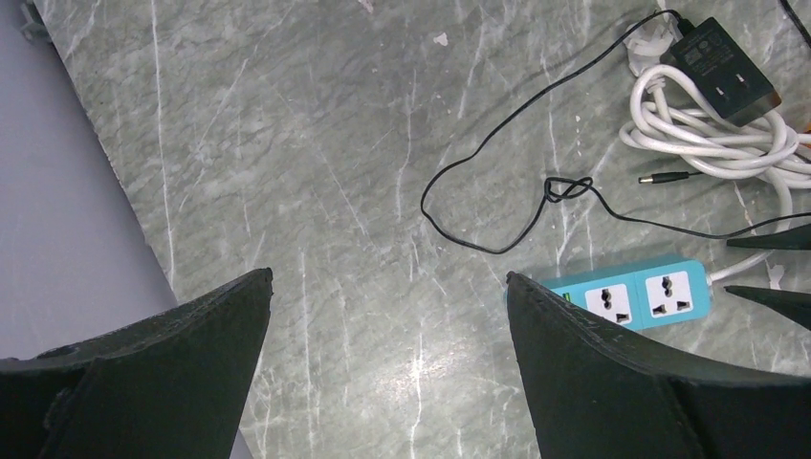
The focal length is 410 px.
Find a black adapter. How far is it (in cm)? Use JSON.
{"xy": [705, 54], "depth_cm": 30.4}
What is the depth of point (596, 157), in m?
0.358
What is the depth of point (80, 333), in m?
0.312
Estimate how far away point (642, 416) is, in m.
0.065
